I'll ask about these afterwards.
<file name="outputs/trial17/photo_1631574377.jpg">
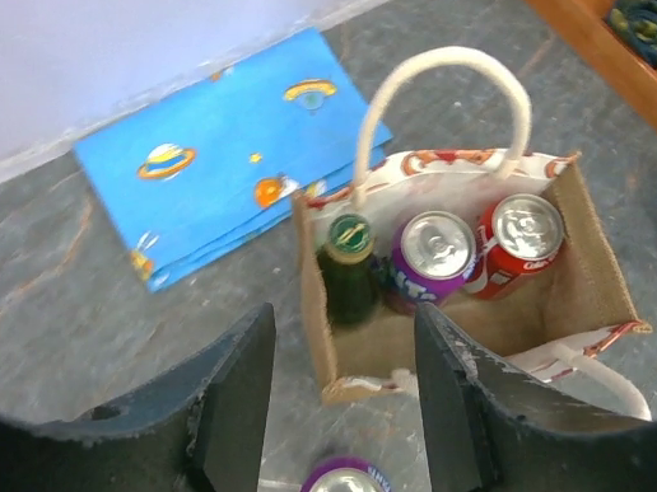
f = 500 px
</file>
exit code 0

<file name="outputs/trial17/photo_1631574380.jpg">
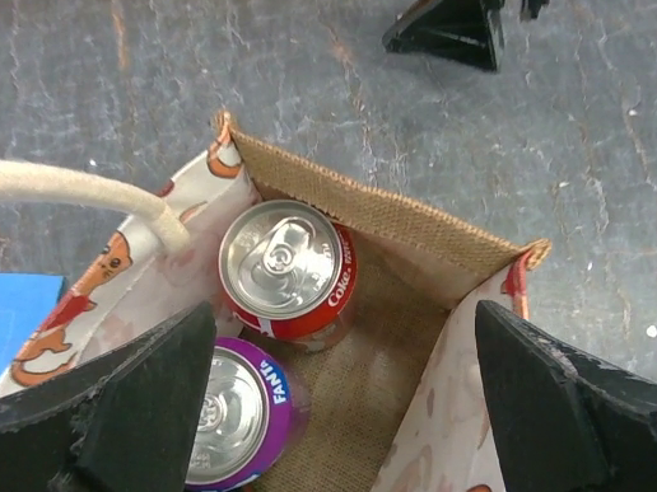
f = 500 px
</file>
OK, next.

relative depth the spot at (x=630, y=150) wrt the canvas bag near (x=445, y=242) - 148 millimetres
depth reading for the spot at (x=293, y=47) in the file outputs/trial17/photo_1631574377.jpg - 547 millimetres
